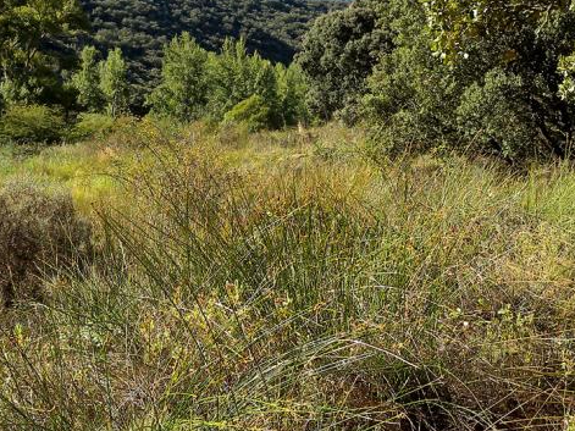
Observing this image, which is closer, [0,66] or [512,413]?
[512,413]

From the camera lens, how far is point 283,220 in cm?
289

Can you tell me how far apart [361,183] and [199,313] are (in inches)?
88.9

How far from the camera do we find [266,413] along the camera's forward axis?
6.35ft

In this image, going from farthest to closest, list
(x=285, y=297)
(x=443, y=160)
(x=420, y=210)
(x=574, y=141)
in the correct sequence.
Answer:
(x=574, y=141) > (x=443, y=160) > (x=420, y=210) > (x=285, y=297)

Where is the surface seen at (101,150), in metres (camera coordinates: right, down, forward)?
(-1.74, -0.60, 5.86)

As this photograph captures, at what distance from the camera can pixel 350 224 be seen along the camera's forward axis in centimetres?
327

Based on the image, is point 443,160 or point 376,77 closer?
point 443,160

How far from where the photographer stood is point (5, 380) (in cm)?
206

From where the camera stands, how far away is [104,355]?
7.43 feet

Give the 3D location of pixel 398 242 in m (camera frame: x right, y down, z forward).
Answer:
(0.51, 0.12, 3.11)

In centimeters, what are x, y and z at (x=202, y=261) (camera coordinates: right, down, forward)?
(-39, 21, 286)

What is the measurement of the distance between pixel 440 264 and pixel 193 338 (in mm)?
1430

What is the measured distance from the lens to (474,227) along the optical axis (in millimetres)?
4029

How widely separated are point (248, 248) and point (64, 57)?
32419 millimetres

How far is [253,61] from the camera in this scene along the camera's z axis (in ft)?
127

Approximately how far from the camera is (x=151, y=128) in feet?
12.2

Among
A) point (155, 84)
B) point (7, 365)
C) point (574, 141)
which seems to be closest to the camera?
point (7, 365)

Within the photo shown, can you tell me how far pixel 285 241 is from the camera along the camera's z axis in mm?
2866

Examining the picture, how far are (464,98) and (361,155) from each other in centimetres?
435

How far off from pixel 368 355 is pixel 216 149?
231cm

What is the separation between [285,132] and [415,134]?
1891mm

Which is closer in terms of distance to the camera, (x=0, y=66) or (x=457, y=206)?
(x=457, y=206)
